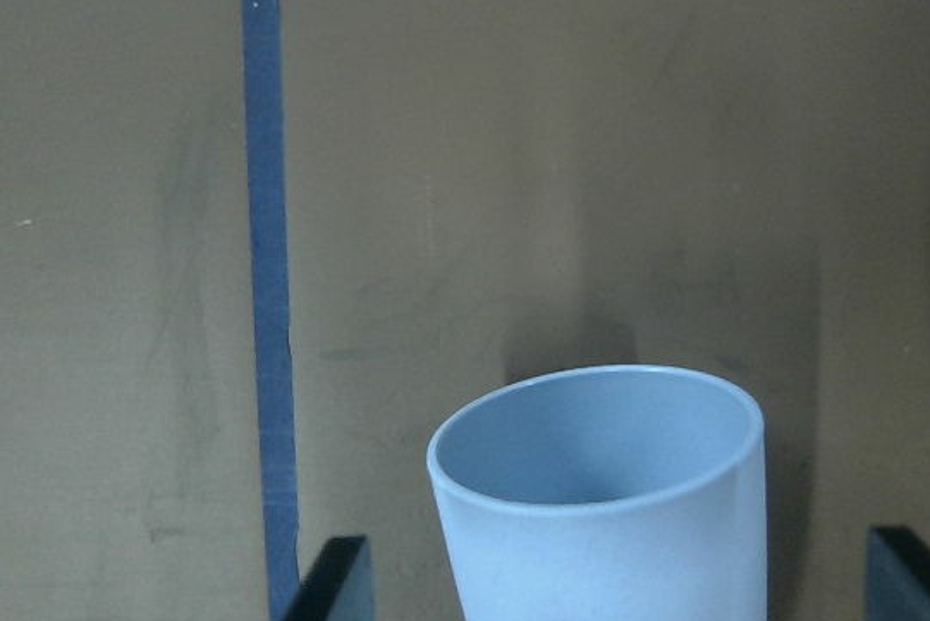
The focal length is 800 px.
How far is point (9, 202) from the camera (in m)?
0.216
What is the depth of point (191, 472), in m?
0.224
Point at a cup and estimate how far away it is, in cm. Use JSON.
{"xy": [647, 571], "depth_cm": 15.7}
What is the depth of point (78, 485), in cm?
22.3
